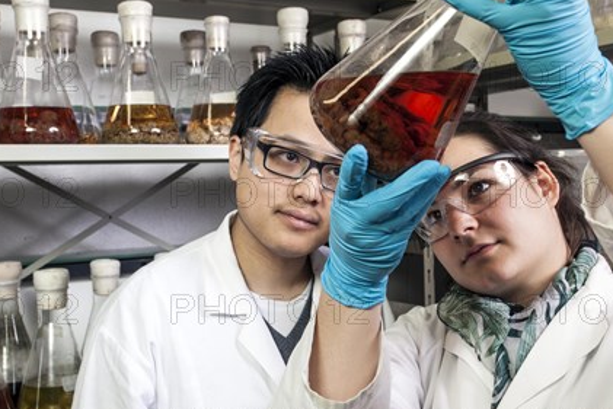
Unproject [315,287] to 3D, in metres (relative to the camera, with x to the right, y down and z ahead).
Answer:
(0.02, 0.15, 1.37)

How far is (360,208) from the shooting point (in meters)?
0.84

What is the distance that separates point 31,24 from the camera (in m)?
1.28

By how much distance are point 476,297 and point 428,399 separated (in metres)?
0.17

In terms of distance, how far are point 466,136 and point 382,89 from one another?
1.39ft

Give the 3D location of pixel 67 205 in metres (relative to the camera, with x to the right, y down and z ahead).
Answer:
(-0.58, 0.00, 1.81)

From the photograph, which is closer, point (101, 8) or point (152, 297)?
point (152, 297)

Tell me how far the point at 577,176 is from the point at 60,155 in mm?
871

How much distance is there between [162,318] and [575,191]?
0.70m

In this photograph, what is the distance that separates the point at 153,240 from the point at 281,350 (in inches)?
27.2

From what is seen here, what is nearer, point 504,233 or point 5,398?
point 504,233

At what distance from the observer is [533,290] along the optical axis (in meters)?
1.08

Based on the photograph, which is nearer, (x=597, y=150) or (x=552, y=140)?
(x=597, y=150)

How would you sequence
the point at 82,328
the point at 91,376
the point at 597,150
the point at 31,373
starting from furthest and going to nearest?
the point at 82,328, the point at 31,373, the point at 91,376, the point at 597,150

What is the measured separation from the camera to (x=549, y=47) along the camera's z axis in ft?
2.44

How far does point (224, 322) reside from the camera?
4.23ft

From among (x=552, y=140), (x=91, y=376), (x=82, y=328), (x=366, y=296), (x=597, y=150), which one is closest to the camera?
(x=597, y=150)

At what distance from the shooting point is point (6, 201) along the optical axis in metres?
1.75

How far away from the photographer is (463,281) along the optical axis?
106 centimetres

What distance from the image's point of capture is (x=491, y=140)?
1090 millimetres

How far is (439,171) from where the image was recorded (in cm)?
77

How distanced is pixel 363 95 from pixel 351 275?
0.26 metres

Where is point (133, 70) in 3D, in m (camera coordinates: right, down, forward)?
(-0.33, -0.26, 1.44)
